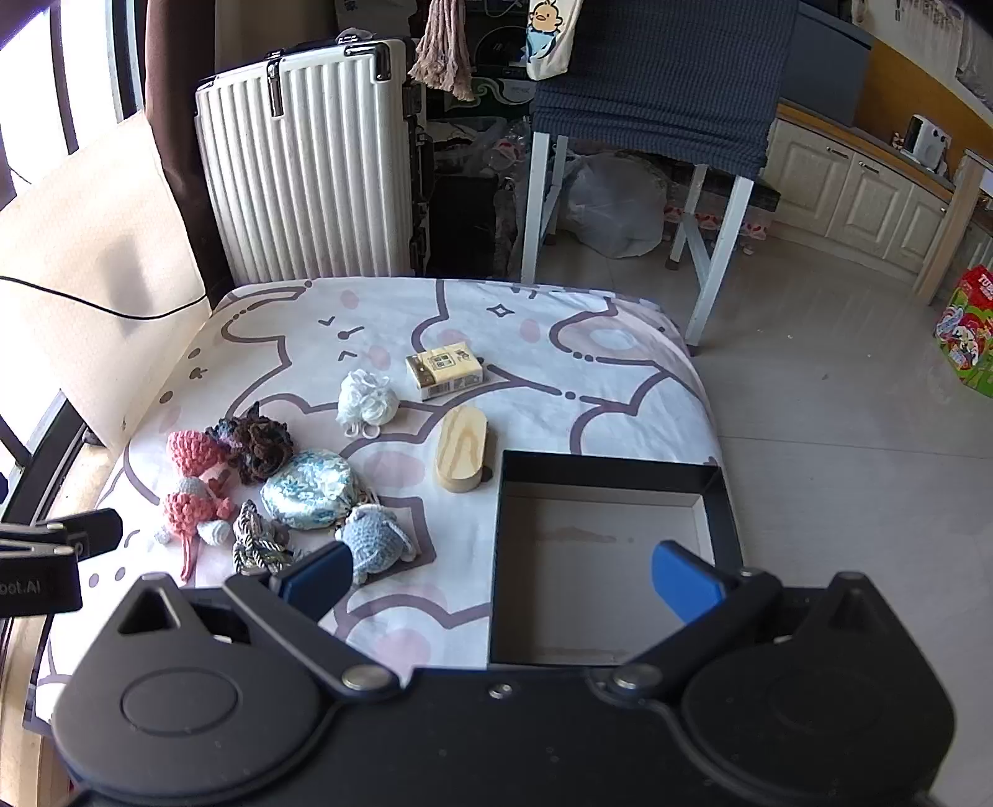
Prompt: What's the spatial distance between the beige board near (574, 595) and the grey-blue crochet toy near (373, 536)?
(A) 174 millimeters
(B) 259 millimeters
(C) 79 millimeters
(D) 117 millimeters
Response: A

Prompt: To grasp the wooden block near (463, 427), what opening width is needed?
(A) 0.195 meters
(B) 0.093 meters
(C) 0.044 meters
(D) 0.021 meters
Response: C

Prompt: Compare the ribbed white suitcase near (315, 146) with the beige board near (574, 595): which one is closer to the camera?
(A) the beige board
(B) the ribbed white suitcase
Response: A

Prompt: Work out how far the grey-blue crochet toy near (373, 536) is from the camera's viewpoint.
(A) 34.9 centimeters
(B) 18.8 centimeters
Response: A

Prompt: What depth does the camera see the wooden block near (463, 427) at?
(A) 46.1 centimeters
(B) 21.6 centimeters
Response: A

